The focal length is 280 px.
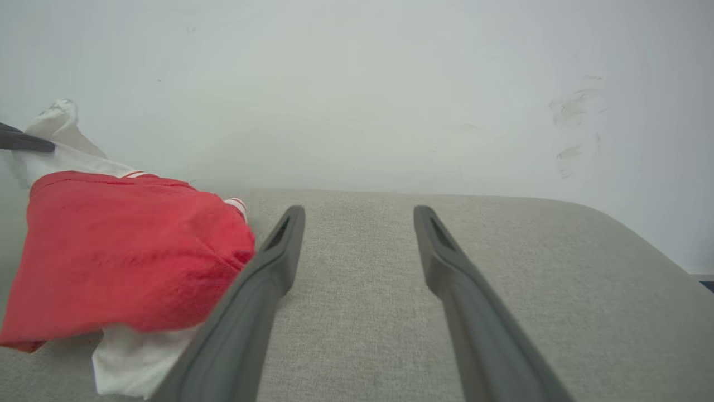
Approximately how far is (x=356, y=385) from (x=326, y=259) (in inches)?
4.87

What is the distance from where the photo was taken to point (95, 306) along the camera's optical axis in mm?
157

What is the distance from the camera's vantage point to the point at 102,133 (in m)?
0.64

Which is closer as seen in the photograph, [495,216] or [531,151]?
[495,216]

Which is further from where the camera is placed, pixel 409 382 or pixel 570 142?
pixel 570 142

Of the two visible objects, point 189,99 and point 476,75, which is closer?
point 476,75

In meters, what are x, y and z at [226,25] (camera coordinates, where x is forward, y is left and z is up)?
(0.504, 0.246, 0.327)

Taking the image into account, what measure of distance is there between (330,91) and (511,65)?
1.111ft

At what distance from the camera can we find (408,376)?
0.18 m

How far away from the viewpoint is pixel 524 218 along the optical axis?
1.188 feet

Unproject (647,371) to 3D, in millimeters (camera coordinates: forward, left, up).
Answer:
(181, -211, -125)

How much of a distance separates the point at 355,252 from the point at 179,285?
0.16 m

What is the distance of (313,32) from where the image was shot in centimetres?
49.4

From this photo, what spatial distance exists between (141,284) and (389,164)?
492 millimetres

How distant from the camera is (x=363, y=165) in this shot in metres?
0.60

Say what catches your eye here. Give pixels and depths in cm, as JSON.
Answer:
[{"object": "pale wall", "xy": [357, 84], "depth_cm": 52.6}]

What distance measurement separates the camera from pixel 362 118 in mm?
555

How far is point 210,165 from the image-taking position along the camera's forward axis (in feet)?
2.11
